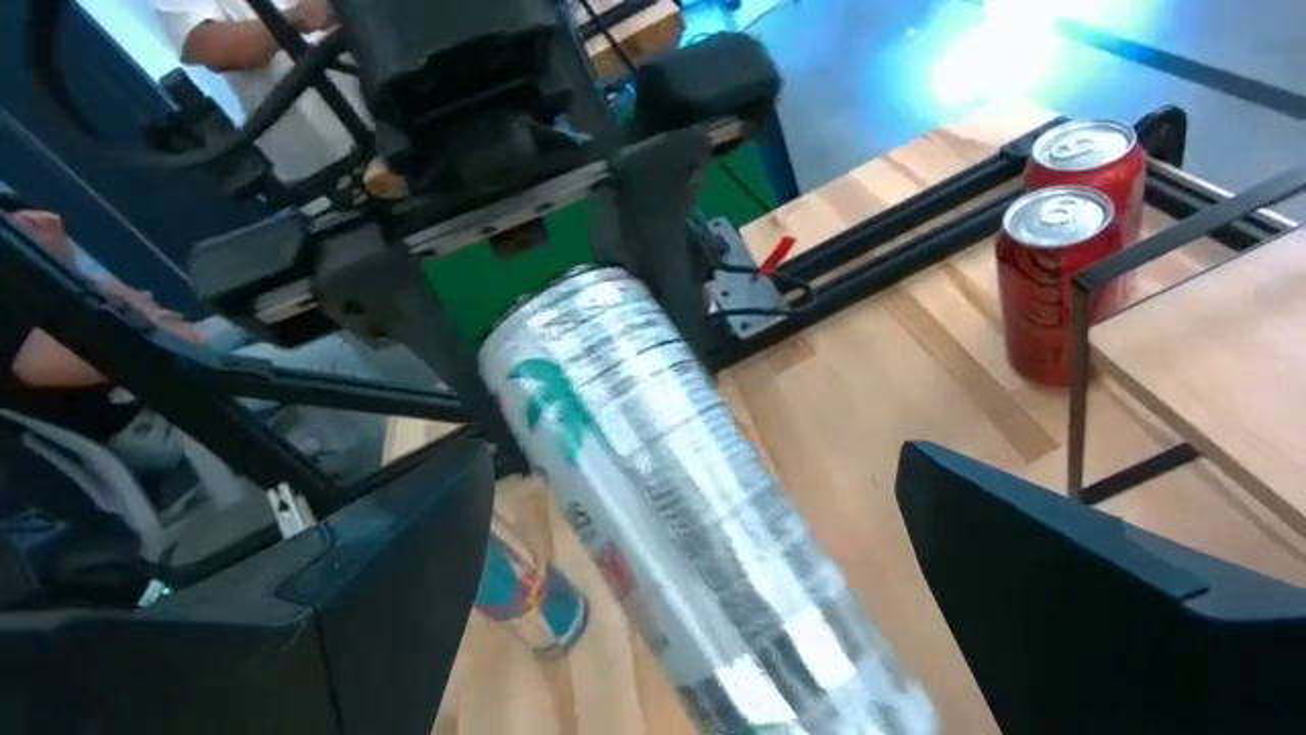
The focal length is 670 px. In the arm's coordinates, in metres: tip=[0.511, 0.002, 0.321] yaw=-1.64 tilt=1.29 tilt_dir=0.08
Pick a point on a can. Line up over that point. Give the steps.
Can: pixel (764, 640)
Going straight down, the gripper lands at: (842, 683)
Offset right in the image: about -0.015 m
Offset up in the image: about 0.008 m
Image right, in the arm's axes = (cos(yaw), sin(yaw)) = (cos(-1.64), sin(-1.64)) = (-0.069, -0.998)
Image up, in the arm's axes = (-sin(yaw), cos(yaw)) = (0.998, -0.069)
Move = offset right * image right + offset up * image up = -0.015 * (-0.069, -0.998) + 0.008 * (0.998, -0.069) = (0.009, 0.014) m
Target = tip + move = (0.511, 0.002) + (0.009, 0.014) = (0.520, 0.016) m
Distance to move = sqrt(0.009^2 + 0.014^2) = 0.017 m
Lined up to begin with (within 0.02 m)? 0.017 < 0.02, so yes
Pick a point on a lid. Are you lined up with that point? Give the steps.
Lid: pixel (1086, 143)
Going straight down, the gripper lands at: (842, 683)
Offset right in the image: about 0.204 m
Offset up in the image: about 0.335 m
Image right, in the arm's axes = (cos(yaw), sin(yaw)) = (cos(-1.64), sin(-1.64)) = (-0.069, -0.998)
Image up, in the arm's axes = (-sin(yaw), cos(yaw)) = (0.998, -0.069)
Move = offset right * image right + offset up * image up = 0.204 * (-0.069, -0.998) + 0.335 * (0.998, -0.069) = (0.320, -0.227) m
Target = tip + move = (0.511, 0.002) + (0.320, -0.227) = (0.831, -0.225) m
Distance to move = sqrt(0.320^2 + (-0.227)^2) = 0.392 m
Lined up (within 0.02 m)? 0.392 >= 0.02, so no
